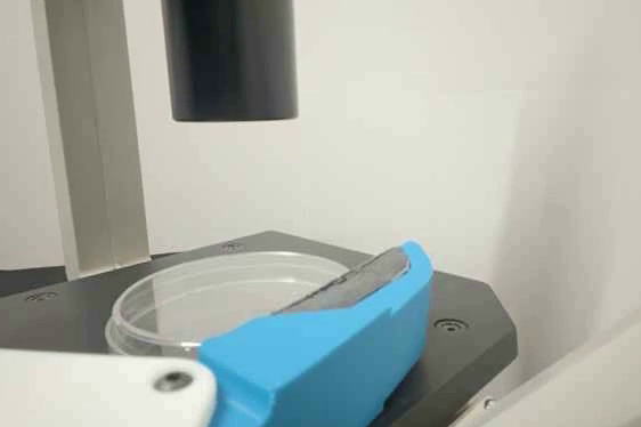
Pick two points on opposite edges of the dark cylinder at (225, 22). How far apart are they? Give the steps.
True span ~ 4.1 cm
Edges: (164, 25), (292, 19)
Span in pixels = sqrt((292 - 164)**2 + (25 - 19)**2) = 128 px
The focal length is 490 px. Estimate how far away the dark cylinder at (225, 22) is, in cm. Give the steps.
Depth = focal length * true span / span in pixels = 490 * 4.1 / 128 = 15.7 cm
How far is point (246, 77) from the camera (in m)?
0.161
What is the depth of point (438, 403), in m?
0.139
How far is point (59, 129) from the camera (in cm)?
24.6
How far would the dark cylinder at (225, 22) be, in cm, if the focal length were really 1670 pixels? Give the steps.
Depth = focal length * true span / span in pixels = 1670 * 4.1 / 128 = 53.5 cm
